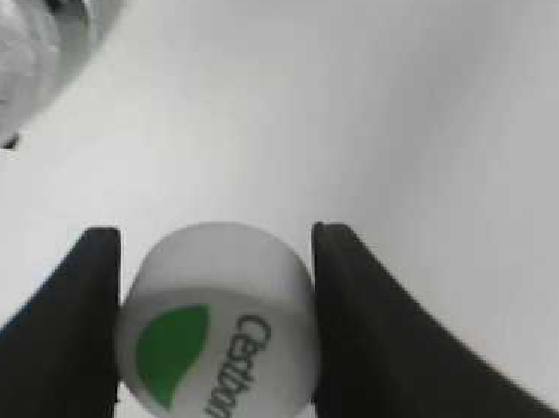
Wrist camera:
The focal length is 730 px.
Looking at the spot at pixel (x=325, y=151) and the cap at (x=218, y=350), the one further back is the spot at pixel (x=325, y=151).
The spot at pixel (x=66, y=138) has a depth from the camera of 28 cm.
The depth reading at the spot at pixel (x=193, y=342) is 11 cm.
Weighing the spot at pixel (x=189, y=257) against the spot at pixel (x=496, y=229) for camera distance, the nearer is the spot at pixel (x=189, y=257).
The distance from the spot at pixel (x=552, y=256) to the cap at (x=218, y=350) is 24 cm.
